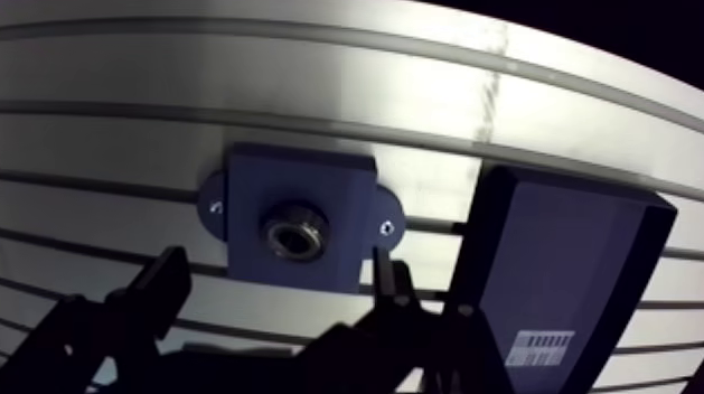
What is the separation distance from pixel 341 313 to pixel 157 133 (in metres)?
0.163

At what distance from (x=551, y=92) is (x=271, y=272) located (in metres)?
0.187

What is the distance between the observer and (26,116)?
21.7 cm

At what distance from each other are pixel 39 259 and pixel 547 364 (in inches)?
15.79

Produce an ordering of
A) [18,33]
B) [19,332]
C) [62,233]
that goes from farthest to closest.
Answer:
[19,332]
[62,233]
[18,33]

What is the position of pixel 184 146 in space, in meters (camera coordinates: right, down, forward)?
(-0.095, -0.029, 0.230)

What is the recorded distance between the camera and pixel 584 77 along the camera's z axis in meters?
0.215

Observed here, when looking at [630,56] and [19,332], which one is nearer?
[630,56]

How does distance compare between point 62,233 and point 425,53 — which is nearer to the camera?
point 425,53

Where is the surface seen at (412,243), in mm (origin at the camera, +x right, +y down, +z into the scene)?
(36, 28, 255)

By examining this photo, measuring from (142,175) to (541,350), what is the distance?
0.989 ft

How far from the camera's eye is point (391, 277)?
0.141 metres

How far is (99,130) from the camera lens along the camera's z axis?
0.224 meters

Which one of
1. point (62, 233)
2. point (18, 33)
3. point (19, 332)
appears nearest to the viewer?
point (18, 33)

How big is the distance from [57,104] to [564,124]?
12.25 inches

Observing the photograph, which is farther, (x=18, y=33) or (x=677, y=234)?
(x=677, y=234)

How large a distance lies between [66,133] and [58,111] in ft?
0.054

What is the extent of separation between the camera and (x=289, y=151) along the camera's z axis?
0.222 metres

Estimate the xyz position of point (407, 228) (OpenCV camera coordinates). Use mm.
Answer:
(33, 19, 253)

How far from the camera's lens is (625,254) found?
0.835 feet

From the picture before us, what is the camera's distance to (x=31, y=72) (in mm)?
206

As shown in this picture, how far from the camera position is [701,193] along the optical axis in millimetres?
251

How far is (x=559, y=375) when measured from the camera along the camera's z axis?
29.8cm
